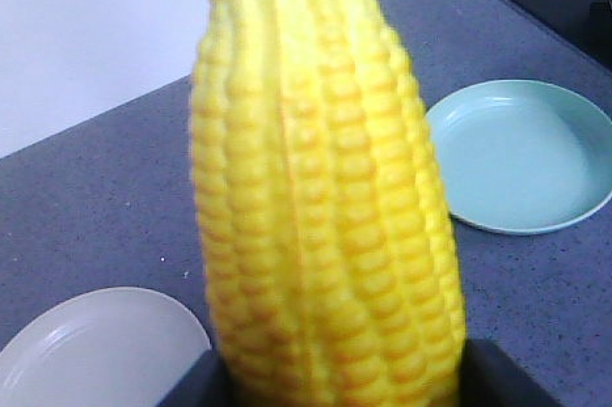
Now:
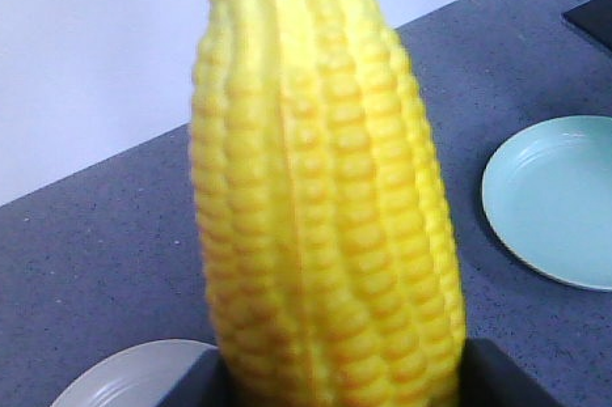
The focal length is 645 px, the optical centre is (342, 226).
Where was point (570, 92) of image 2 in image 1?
[501, 60]
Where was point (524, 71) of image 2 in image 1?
[460, 42]
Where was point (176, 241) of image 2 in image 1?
[127, 203]
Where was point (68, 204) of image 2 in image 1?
[27, 172]
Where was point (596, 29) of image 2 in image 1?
[528, 2]
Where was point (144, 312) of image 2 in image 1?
[96, 266]
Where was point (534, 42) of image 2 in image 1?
[470, 16]
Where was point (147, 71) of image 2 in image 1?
[99, 44]
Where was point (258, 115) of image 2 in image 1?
moved
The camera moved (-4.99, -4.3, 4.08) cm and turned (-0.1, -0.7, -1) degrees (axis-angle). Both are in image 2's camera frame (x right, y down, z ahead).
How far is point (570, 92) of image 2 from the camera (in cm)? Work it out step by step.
Match in image 1: (501, 60)
Lens distortion: small
Corrected for the turn = (501, 60) rotated by (0.1, 0.7, 1) degrees = (512, 61)
Shift in x = 512 - 570 = -58 px
Pixels from centre = 512 - 342 = 170 px
Depth = (focal length · move right - pixels from centre · move ahead) / shift = (645 · (-4.99) - 170 · 4.08) / (-58) = (-3218.55 - 693.6) / (-58) = -3912.15 / (-58) = 67.5 cm
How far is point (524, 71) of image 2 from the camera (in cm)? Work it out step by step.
Match in image 1: (460, 42)
Lens distortion: small
Corrected for the turn = (460, 42) rotated by (0.1, 0.7, 1) degrees = (471, 43)
Shift in x = 471 - 524 = -53 px
Pixels from centre = 471 - 342 = 129 px
Depth = (focal length · move right - pixels from centre · move ahead) / shift = (645 · (-4.99) - 129 · 4.08) / (-53) = (-3218.55 - 526.32) / (-53) = -3744.87 / (-53) = 70.7 cm
